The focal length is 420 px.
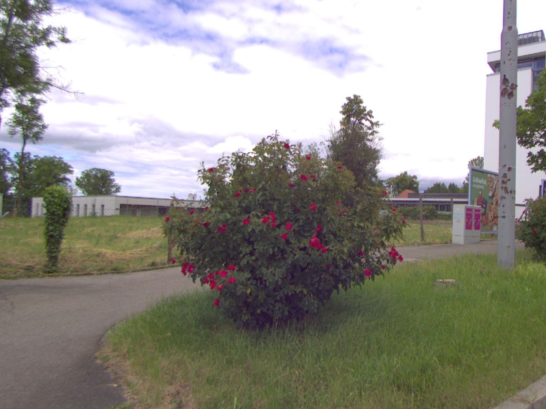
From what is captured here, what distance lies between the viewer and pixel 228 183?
483 cm

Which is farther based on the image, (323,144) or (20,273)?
(323,144)

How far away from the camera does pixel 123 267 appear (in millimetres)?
8647

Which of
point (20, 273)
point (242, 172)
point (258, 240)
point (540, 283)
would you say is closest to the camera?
point (258, 240)

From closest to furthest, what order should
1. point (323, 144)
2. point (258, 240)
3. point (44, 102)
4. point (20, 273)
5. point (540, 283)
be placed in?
point (258, 240), point (540, 283), point (20, 273), point (44, 102), point (323, 144)

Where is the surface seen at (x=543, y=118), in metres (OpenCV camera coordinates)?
(9.16, -2.81, 13.77)

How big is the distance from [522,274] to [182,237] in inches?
260

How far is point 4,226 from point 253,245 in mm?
15947

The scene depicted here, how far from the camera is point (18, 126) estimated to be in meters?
28.0

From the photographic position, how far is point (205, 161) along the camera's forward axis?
14.3 feet

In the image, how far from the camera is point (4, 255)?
9057mm

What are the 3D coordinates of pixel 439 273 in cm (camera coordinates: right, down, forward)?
(277, 110, 683)

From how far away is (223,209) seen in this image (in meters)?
4.46

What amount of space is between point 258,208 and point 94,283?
4.46m

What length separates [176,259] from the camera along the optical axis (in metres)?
4.62

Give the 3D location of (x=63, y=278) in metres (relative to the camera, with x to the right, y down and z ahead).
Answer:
(-3.78, 1.28, 7.83)

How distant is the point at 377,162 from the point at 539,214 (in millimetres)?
41360

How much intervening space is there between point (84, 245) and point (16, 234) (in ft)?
14.1

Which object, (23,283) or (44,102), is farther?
(44,102)

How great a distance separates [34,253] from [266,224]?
23.7 feet

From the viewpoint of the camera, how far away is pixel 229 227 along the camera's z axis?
14.1 ft

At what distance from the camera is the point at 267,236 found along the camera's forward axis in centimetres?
409

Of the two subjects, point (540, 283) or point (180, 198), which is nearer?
point (180, 198)
